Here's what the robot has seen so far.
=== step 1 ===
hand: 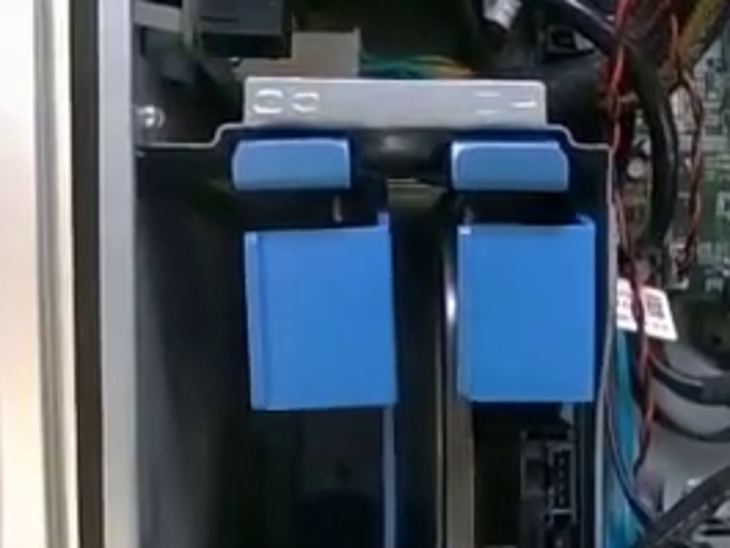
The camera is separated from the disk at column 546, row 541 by 6 inches.
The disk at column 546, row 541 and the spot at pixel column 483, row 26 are 6 inches apart.
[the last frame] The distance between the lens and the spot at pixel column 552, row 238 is 6 inches.
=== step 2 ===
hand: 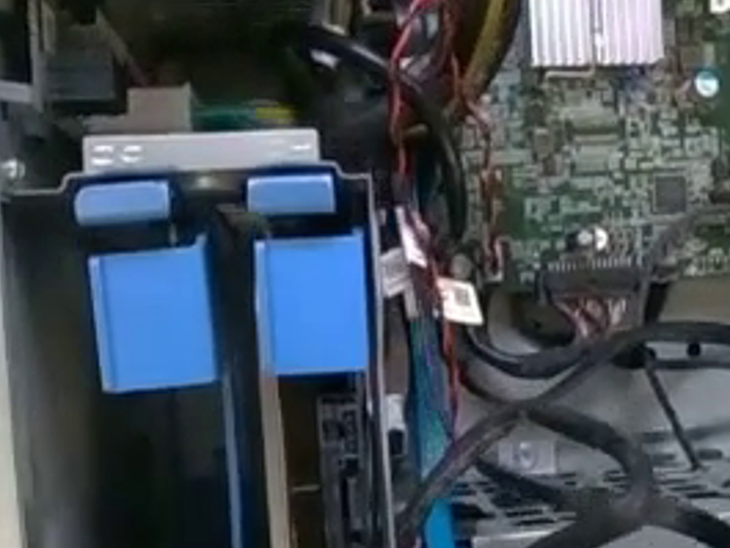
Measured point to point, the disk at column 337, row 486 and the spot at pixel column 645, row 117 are 8 inches apart.
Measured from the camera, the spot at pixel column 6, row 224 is 8 inches away.
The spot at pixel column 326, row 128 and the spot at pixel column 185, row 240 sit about 4 inches from each other.
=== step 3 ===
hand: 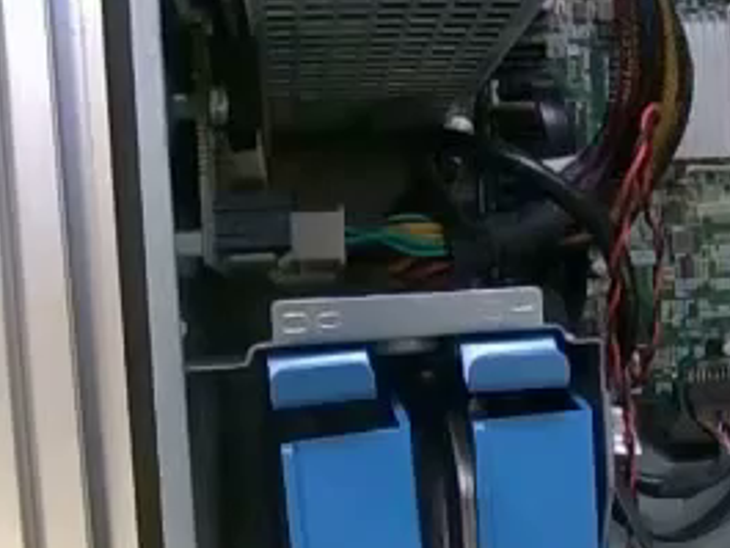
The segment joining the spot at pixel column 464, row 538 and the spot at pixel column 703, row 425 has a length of 6 inches.
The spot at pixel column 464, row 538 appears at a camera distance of 7 inches.
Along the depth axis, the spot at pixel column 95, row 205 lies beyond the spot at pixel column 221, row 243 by 6 inches.
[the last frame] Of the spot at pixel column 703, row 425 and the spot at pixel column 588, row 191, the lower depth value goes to the spot at pixel column 588, row 191.
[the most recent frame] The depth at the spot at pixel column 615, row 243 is 10 inches.
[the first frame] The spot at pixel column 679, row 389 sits 12 inches from the camera.
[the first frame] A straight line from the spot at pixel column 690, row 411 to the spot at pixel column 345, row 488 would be 4 inches long.
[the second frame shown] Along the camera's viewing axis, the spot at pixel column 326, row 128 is 12 inches out.
